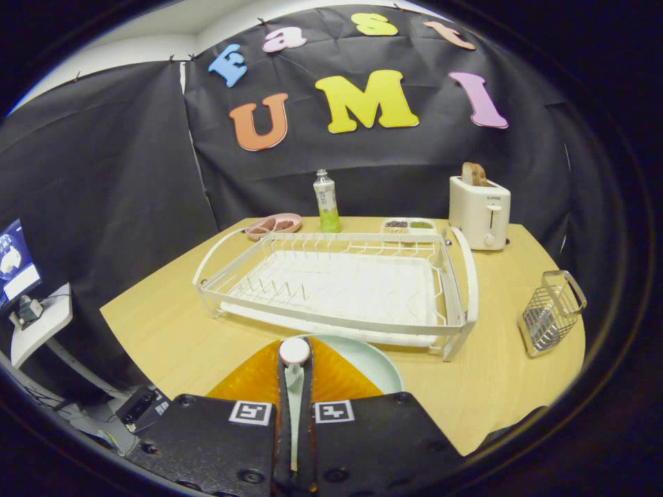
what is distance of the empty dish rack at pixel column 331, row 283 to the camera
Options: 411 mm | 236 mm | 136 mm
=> 411 mm
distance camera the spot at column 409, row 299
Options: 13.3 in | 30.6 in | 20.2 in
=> 13.3 in
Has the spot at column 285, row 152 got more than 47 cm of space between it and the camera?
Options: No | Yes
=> Yes
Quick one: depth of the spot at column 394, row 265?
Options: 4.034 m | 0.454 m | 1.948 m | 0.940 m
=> 0.454 m
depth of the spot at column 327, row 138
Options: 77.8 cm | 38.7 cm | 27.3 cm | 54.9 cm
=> 77.8 cm
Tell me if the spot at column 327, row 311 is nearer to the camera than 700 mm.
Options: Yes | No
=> Yes
